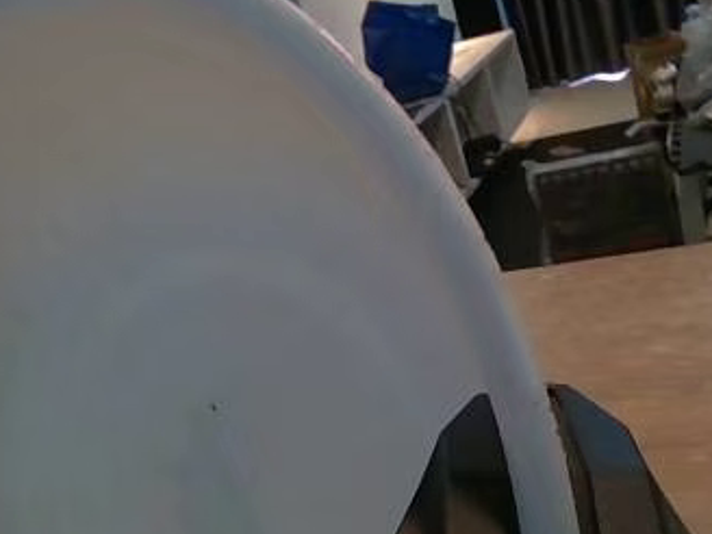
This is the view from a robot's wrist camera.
[request] what depth is point x=111, y=441 at
[reply] 0.148 meters
[request] How far off is point x=192, y=359 from point x=100, y=472?
[reply] 0.029 meters
[request] Is a white plate visible?
[reply] yes
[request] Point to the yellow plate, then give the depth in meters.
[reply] not visible
